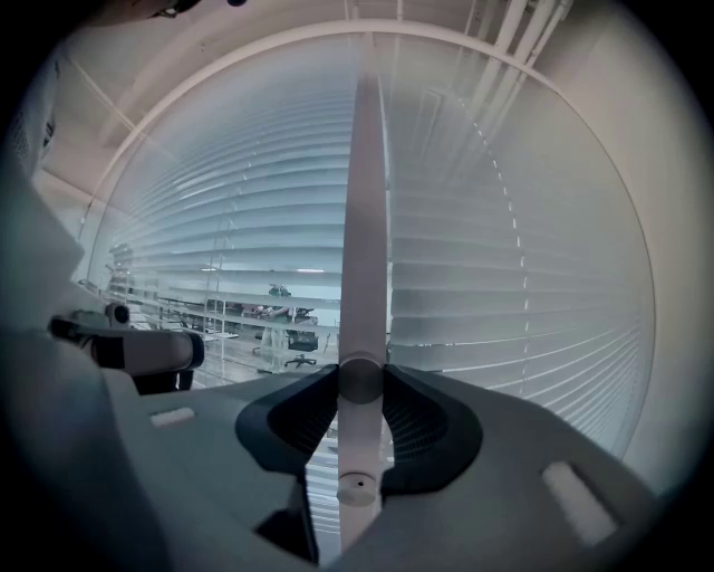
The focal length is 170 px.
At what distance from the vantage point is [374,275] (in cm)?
11.3

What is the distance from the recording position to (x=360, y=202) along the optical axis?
4.72 inches

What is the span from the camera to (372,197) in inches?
4.75

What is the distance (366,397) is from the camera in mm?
97

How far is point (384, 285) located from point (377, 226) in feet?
0.14

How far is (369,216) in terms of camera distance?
0.12m

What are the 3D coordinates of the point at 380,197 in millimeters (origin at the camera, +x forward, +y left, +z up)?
(121, -17, 66)

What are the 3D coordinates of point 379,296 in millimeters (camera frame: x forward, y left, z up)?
(112, -14, -9)

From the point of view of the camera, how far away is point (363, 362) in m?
0.10

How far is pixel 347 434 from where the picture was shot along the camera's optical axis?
9.7 centimetres

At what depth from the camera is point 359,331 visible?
109 millimetres

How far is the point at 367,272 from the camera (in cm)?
11.3

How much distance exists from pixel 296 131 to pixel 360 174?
200mm

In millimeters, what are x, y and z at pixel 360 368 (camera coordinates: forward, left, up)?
(99, -1, -54)
